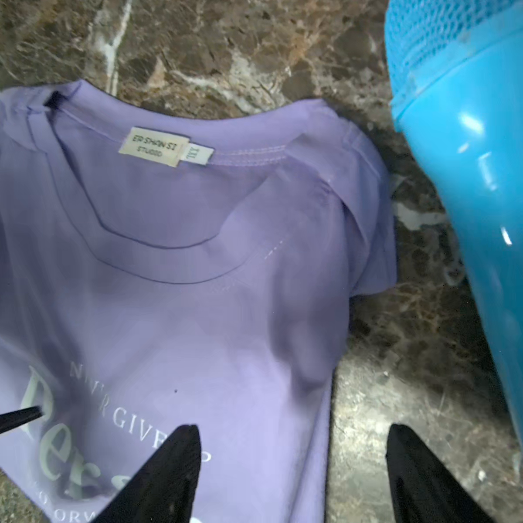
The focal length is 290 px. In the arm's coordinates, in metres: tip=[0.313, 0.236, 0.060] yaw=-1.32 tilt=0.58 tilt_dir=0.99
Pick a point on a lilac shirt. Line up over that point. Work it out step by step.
Lilac shirt: pixel (160, 286)
Going straight down, the gripper lands at: (321, 392)
Gap right in the picture ≈ -0.088 m
Gap up in the picture ≈ 0.038 m
Picture right, in the arm's axes = (cos(yaw), sin(yaw)) = (cos(-1.32), sin(-1.32)) = (0.248, -0.969)
Picture up, in the arm's axes = (-sin(yaw), cos(yaw)) = (0.969, 0.248)
Move = gap right · picture right + gap up · picture up = -0.088 · (0.248, -0.969) + 0.038 · (0.969, 0.248) = (0.015, 0.095) m
New position = tip + move = (0.313, 0.236) + (0.015, 0.095) = (0.328, 0.331) m
Distance to move = √(0.015² + 0.095²) = 0.096 m
Already lined up (within 0.02 m)? 0.096 ≥ 0.02, so no
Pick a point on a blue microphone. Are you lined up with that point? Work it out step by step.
Blue microphone: pixel (489, 75)
Going straight down, the gripper lands at: (321, 392)
Gap right in the picture ≈ 0.051 m
Gap up in the picture ≈ 0.096 m
Picture right, in the arm's axes = (cos(yaw), sin(yaw)) = (cos(-1.32), sin(-1.32)) = (0.248, -0.969)
Picture up, in the arm's axes = (-sin(yaw), cos(yaw)) = (0.969, 0.248)
Move = gap right · picture right + gap up · picture up = 0.051 · (0.248, -0.969) + 0.096 · (0.969, 0.248) = (0.106, -0.026) m
New position = tip + move = (0.313, 0.236) + (0.106, -0.026) = (0.419, 0.210) m
Distance to move = √(0.106² + (-0.026)²) = 0.109 m
Lined up (within 0.02 m)? 0.109 ≥ 0.02, so no
